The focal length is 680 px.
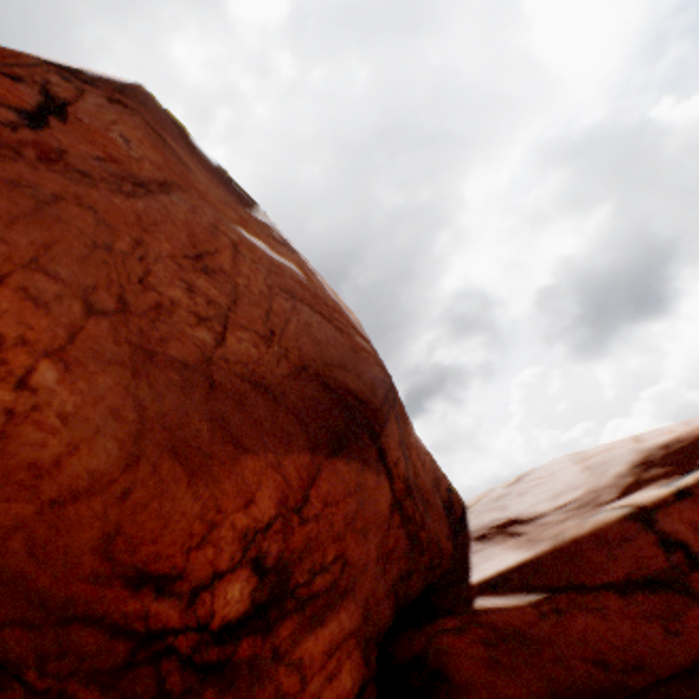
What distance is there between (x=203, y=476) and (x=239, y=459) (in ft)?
1.91

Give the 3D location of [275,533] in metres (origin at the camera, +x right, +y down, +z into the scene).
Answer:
(-0.82, 2.04, 7.25)

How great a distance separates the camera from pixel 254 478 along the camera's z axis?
7.34 meters

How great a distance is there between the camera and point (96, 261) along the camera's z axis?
24.7 feet

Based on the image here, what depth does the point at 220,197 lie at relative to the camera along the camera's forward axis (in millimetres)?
11463

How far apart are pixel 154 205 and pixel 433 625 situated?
683cm

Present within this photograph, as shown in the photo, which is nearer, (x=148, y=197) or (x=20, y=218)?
(x=20, y=218)

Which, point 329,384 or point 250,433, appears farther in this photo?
point 329,384

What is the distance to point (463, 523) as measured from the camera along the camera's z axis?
12459mm

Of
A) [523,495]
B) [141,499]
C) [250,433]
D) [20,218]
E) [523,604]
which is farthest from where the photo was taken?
[523,495]

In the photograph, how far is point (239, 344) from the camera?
8.46 metres

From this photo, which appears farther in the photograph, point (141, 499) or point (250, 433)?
point (250, 433)

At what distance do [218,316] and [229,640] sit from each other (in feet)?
12.9

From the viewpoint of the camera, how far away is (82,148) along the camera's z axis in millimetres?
8953

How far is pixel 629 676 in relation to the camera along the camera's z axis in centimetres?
840

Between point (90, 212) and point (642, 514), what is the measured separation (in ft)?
28.2

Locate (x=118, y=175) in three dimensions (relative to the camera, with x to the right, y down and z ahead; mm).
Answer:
(-3114, -2266, 9159)

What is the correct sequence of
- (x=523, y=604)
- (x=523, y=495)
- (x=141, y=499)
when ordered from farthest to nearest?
(x=523, y=495) > (x=523, y=604) > (x=141, y=499)

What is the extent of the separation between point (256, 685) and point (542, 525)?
19.8 ft

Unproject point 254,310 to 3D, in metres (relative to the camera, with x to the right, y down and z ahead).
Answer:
(-1.30, -0.48, 9.16)

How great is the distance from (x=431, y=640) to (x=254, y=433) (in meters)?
3.63

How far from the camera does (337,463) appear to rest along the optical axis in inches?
335

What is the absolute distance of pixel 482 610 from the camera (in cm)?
906
